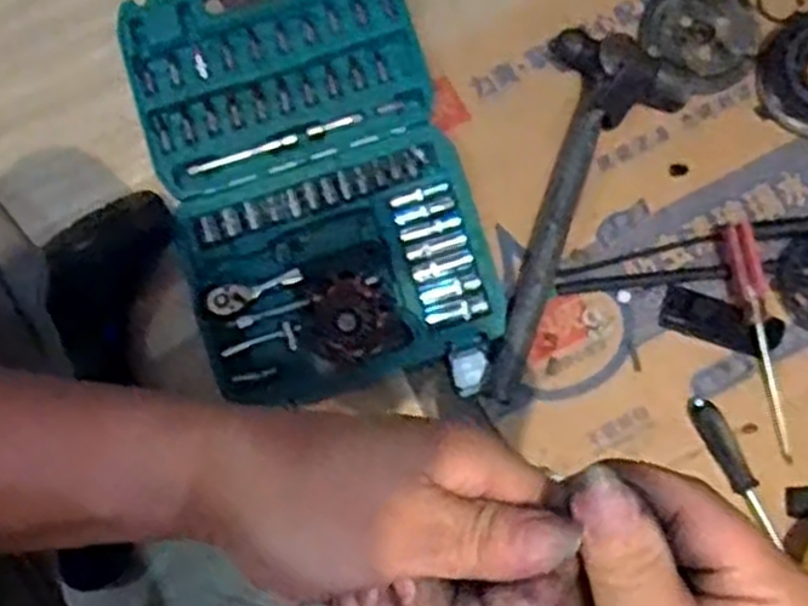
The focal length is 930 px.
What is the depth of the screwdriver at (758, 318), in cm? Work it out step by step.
Edges: (728, 224), (792, 460)
Actual span across the view ≈ 20.1 cm
Span in pixels = √((792 - 728)² + (460 - 224)²) = 245 px
Distance = focal length · actual span / span in pixels = 930 · 20.1 / 245 = 76.3 cm
